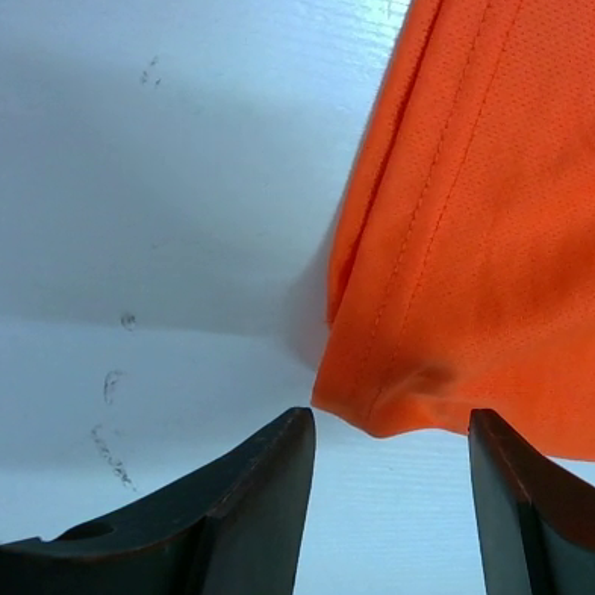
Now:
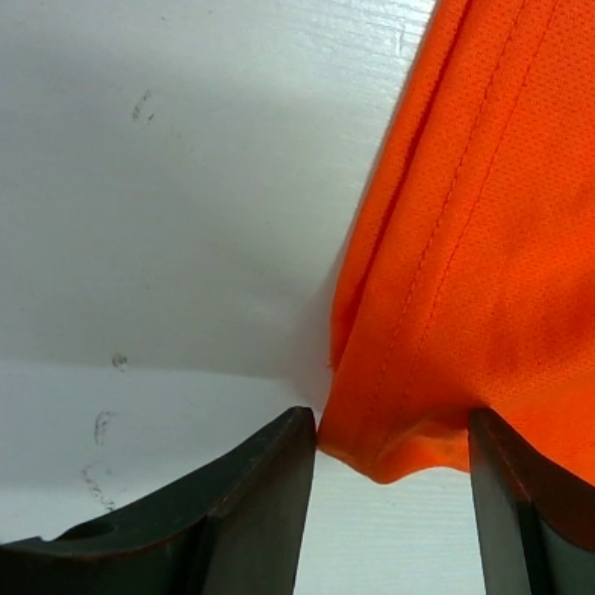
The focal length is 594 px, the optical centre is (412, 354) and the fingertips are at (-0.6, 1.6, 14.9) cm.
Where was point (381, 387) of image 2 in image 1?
[373, 343]
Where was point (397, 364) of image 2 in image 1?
[389, 320]
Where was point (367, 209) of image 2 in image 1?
[360, 171]
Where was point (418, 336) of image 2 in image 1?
[409, 294]
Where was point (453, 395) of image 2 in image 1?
[443, 351]
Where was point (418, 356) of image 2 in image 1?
[409, 313]
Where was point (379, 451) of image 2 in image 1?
[373, 404]
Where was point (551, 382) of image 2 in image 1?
[537, 339]
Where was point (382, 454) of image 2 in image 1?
[376, 407]
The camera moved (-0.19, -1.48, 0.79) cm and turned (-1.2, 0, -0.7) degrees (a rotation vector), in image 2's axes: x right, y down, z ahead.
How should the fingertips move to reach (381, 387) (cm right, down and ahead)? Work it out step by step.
In image 1: (373, 343)
Lens distortion: small
Corrected for the turn = (373, 343) rotated by (1.2, 0, 0.7) degrees = (373, 330)
Shift in y = 330 - 387 = -57 px
Pixels from centre = 330 - 354 = -24 px
Depth = (focal length · move down - pixels from centre · move ahead) / shift = (594 · (-1.48) - (-24) · 0.79) / (-57) = (-879.12 - (-18.96)) / (-57) = -860.16 / (-57) = 15.1 cm
Right of the camera = (x - centre x) · depth / focal length = (381 - 412) · 15.1 / 594 = -0.8 cm
Down from the camera = (y - centre y) · depth / focal length = (387 - 354) · 15.1 / 594 = 0.8 cm
Offset = (right, down, depth) - fingertips = (-0.8, 0.8, 15.1) - (-0.6, 1.6, 14.9) = (-0.2, -0.8, 0.2) cm
Would the fingertips close on that exact spot? maybe
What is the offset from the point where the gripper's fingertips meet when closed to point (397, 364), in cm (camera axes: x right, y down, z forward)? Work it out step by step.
In image 1: (389, 320)
Lens distortion: small
Corrected for the turn = (389, 320) rotated by (1.2, 0, 0.7) degrees = (389, 307)
Shift in y = 307 - 364 = -57 px
Pixels from centre = 307 - 354 = -47 px
Depth = (focal length · move down - pixels from centre · move ahead) / shift = (594 · (-1.48) - (-47) · 0.79) / (-57) = (-879.12 - (-37.13)) / (-57) = -841.99 / (-57) = 14.8 cm
Right of the camera = (x - centre x) · depth / focal length = (397 - 412) · 14.8 / 594 = -0.4 cm
Down from the camera = (y - centre y) · depth / focal length = (364 - 354) · 14.8 / 594 = 0.2 cm
Offset = (right, down, depth) - fingertips = (-0.4, 0.2, 14.8) - (-0.6, 1.6, 14.9) = (0.2, -1.4, -0.1) cm
Would the fingertips close on that exact spot? maybe
